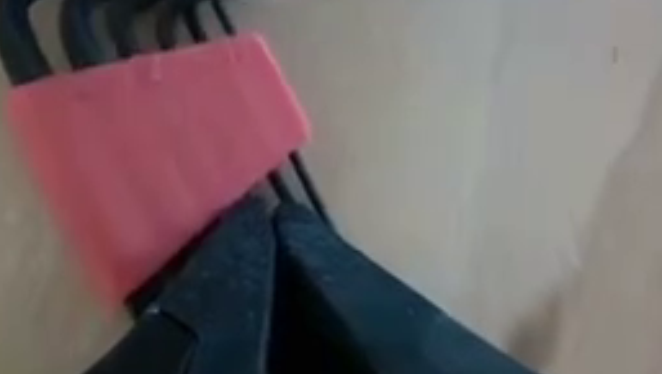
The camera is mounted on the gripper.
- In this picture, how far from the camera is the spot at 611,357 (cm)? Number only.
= 12.7
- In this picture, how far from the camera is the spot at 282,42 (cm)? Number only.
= 11.9
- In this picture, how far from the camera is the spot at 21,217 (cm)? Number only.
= 10.0
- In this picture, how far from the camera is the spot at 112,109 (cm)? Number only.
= 10.1
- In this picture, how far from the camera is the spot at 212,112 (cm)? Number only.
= 10.7
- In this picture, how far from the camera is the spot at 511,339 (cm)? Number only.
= 12.2
